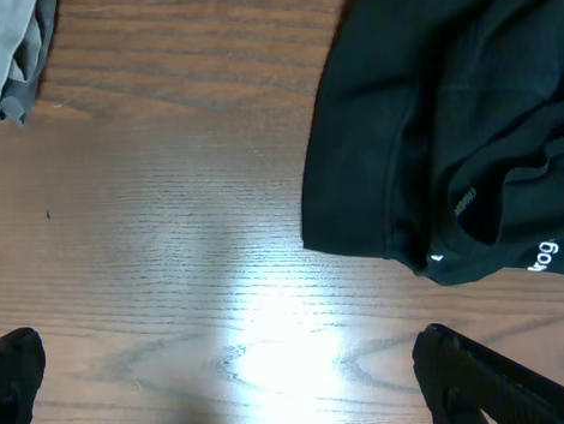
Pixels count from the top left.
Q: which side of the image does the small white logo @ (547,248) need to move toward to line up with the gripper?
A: left
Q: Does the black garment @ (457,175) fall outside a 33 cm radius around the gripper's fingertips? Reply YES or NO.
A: NO
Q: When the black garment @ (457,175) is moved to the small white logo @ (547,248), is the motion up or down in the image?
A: down
